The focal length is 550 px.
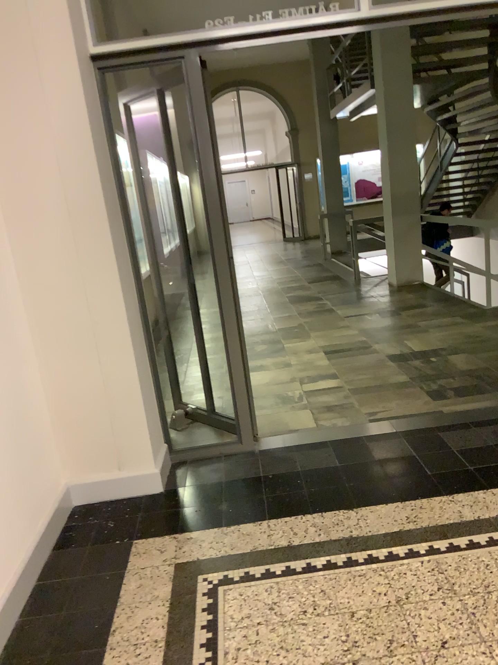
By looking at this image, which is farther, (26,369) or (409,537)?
(26,369)

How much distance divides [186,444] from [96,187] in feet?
5.26

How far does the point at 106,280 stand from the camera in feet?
8.50

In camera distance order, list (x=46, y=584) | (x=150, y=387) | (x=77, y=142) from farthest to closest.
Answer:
(x=150, y=387) → (x=77, y=142) → (x=46, y=584)

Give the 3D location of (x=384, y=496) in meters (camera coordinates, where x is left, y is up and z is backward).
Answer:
(-0.62, -0.78, -2.51)

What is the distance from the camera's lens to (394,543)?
7.18 ft

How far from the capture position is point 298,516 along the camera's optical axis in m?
2.45

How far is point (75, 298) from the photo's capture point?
262cm

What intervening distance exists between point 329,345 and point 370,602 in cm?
315

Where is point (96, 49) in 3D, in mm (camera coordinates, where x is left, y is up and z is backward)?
(703, 1275, -2545)

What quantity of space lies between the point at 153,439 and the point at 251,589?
100 centimetres

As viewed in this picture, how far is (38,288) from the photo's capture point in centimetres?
259

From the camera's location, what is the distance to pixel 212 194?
9.32ft

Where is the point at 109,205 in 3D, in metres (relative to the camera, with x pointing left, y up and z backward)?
(0.64, 0.56, -2.55)

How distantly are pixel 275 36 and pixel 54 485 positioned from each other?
239 cm

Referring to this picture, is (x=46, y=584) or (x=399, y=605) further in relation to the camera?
(x=46, y=584)

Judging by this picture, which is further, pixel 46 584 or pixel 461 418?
pixel 461 418

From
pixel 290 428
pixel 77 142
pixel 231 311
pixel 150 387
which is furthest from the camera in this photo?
pixel 290 428

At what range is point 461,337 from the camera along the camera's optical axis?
15.1 ft

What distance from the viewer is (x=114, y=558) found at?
91.8 inches

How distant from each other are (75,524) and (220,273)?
1433 millimetres

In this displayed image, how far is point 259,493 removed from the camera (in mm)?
2682

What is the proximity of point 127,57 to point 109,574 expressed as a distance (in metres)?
2.33
